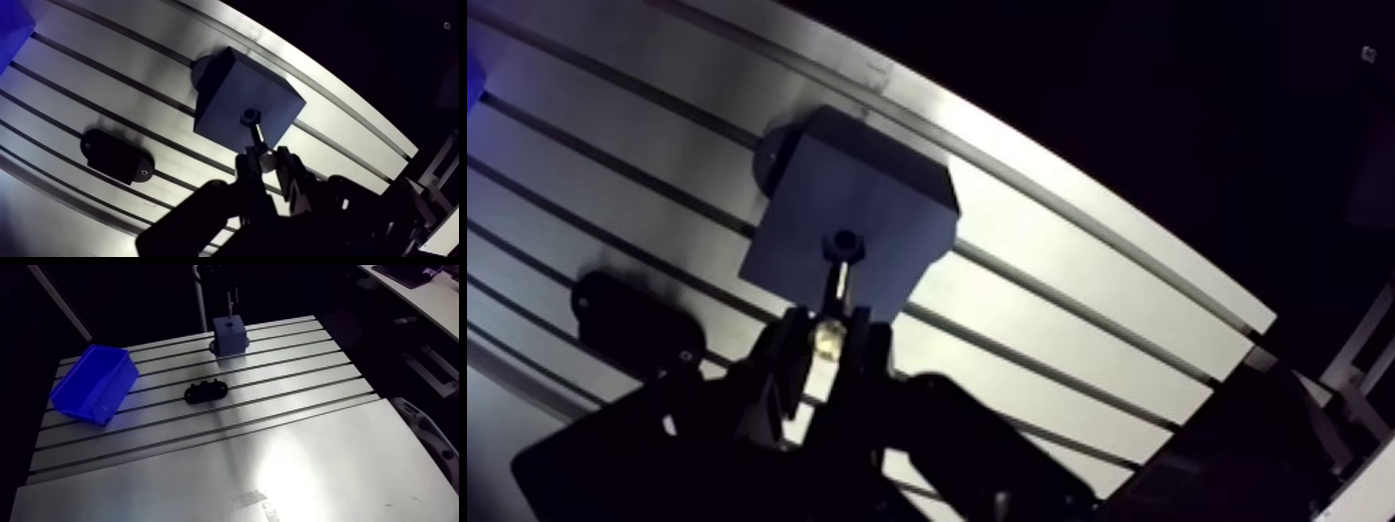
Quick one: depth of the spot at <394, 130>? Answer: 0.321 m.
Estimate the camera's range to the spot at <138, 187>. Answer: 0.349 m.
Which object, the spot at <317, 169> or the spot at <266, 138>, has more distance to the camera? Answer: The spot at <317, 169>.
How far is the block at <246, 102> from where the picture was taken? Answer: 0.220 m.
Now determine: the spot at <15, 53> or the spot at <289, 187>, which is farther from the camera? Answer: The spot at <15, 53>.
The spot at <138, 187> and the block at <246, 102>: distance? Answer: 0.214 m.
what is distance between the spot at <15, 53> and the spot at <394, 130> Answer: 0.526 m.
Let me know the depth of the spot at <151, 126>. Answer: 0.305 m.
